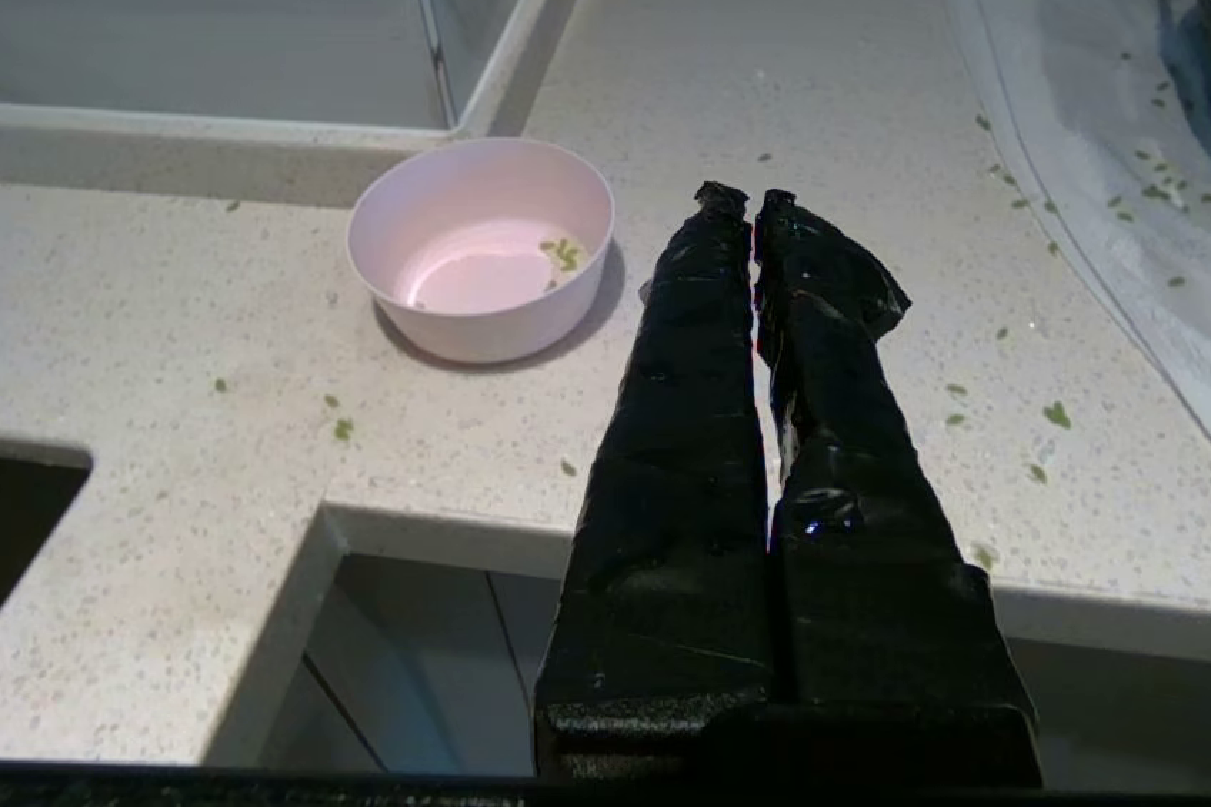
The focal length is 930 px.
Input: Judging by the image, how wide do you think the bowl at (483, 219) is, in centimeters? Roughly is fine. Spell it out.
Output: twelve centimetres
